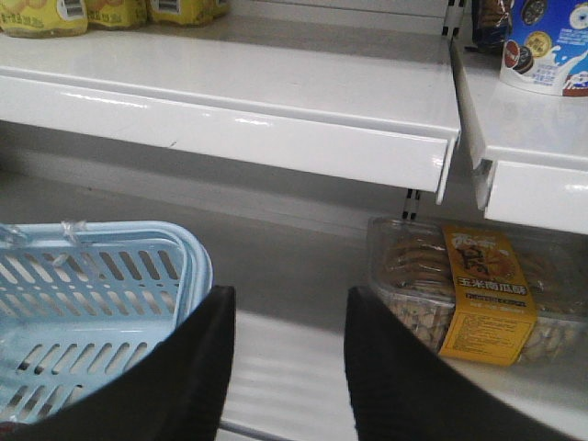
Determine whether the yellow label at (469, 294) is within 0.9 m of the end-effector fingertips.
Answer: Yep
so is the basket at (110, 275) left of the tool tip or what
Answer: Yep
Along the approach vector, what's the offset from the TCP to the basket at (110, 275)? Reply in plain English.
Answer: The forward offset of the basket at (110, 275) from the gripper's fingertips along the gripper's pointing direction is 27.0 cm.
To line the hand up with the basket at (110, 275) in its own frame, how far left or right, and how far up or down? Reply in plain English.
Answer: To center the basket at (110, 275) on the tool axis, the gripper moves 16.6 cm to the left and 14.0 cm down.
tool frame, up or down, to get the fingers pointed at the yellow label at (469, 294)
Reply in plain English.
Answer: In the gripper frame, the vertical direction toward the yellow label at (469, 294) is down.
